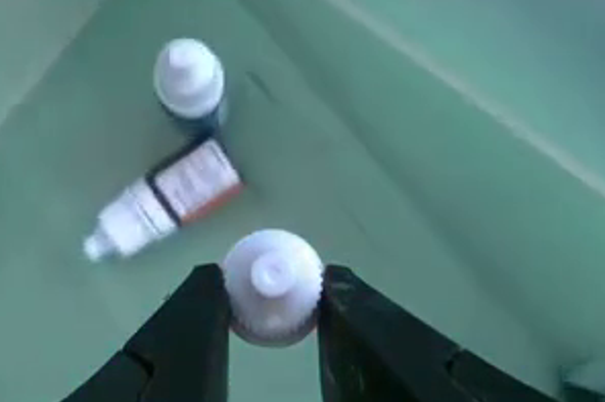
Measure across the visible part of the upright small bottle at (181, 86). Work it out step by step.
Real size ≈ 1.8 cm
Edge pixels: (154, 86), (223, 86)
Size in pixels = 223 − 154 = 69 px
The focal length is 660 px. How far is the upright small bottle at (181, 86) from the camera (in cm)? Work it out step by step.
Depth = focal length × real size ÷ size in pixels = 660 × 1.8 ÷ 69 = 17.2 cm
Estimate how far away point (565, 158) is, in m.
0.19
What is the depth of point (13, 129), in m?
0.20
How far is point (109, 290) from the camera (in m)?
0.20
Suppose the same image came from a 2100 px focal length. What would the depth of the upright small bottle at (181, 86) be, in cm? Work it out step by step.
Depth = focal length × real size ÷ size in pixels = 2100 × 1.8 ÷ 69 = 54.8 cm
